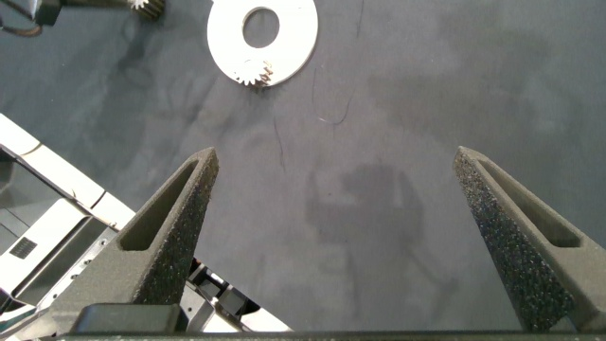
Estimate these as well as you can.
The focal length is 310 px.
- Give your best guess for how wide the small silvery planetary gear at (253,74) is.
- 3.0 centimeters
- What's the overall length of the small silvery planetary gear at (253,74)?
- 4.3 centimeters
